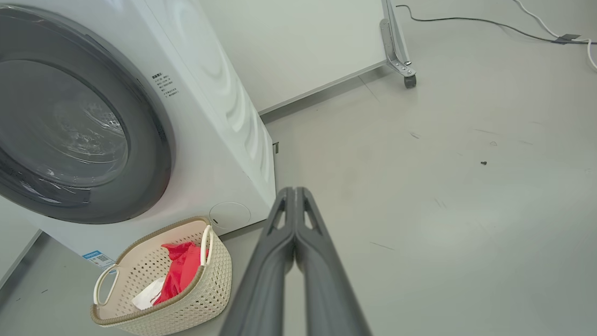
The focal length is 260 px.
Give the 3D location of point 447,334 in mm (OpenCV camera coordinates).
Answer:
(231, 256, 392)

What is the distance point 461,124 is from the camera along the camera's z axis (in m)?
0.75

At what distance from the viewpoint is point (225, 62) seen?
85.4 cm

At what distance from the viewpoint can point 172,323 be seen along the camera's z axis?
51.8 centimetres

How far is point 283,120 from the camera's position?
4.001ft

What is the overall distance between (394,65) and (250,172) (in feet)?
2.46

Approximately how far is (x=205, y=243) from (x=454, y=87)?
885mm

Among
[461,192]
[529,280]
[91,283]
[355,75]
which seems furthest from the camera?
[355,75]

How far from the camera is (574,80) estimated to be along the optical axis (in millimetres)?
705

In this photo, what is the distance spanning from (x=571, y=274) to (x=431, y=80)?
74.6 cm

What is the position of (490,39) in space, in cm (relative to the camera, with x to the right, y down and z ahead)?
(70.8, -47.6, 103.8)

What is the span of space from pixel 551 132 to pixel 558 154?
0.251 ft

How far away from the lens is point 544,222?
0.47 metres

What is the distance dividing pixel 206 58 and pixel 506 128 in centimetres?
76.0

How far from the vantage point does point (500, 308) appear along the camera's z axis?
39.5cm

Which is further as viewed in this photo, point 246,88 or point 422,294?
point 246,88

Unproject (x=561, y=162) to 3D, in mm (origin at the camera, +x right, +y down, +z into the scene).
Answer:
(533, -12, 546)

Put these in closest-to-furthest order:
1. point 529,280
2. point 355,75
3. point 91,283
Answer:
point 529,280
point 91,283
point 355,75

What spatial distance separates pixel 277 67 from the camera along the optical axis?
3.450ft

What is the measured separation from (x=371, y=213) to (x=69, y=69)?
2.167 feet

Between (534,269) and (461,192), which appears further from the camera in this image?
(461,192)

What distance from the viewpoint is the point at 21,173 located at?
518mm

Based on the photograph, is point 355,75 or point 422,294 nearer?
point 422,294
